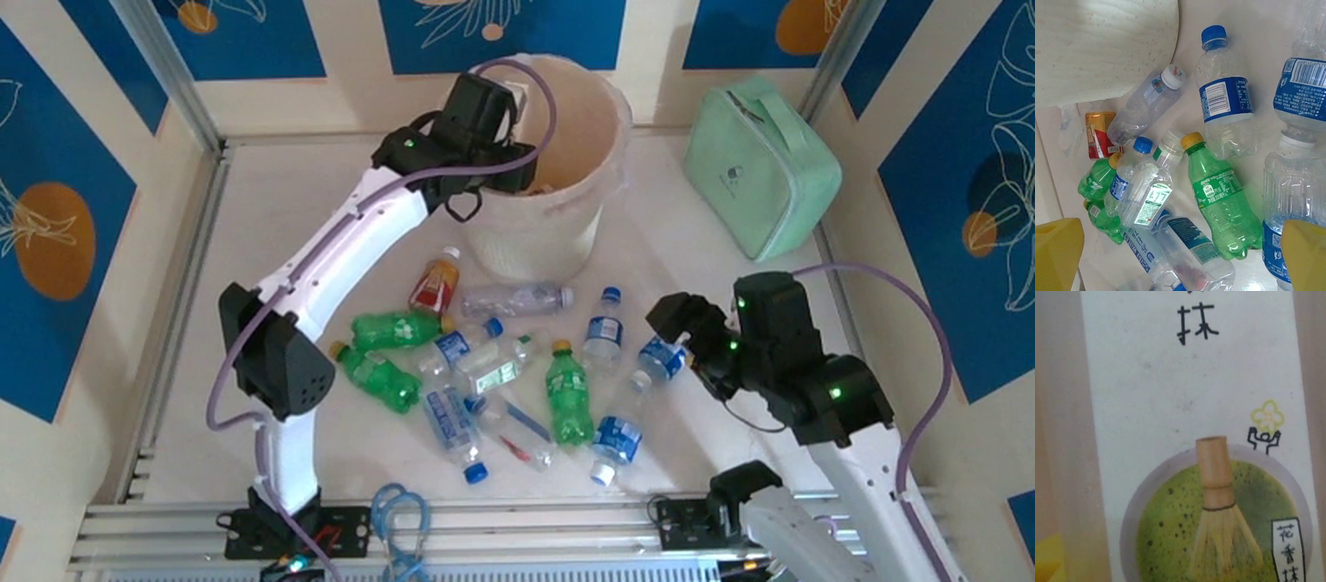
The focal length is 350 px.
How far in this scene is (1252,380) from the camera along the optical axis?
6.0 cm

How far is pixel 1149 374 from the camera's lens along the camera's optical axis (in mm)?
61

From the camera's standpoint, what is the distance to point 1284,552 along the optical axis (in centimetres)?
6.1

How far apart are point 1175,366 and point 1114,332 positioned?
0.47 inches

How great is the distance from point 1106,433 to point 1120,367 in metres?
0.011

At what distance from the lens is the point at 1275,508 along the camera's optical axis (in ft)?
0.201

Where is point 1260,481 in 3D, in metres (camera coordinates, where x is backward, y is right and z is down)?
(-0.061, 0.014, 0.008)

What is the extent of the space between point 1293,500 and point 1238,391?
21mm

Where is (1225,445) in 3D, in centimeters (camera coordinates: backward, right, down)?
(-6.0, 0.8, 0.1)

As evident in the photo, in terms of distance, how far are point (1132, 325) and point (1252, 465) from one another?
0.032m

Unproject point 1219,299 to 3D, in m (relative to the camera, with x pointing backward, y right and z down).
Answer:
(-0.060, 0.007, -0.024)

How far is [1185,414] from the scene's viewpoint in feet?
0.199

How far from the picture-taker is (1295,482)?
0.200 ft

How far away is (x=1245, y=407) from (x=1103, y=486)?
2.8 cm

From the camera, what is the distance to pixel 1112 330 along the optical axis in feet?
0.200

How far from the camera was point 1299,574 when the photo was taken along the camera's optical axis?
6.1cm

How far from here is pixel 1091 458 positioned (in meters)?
0.062
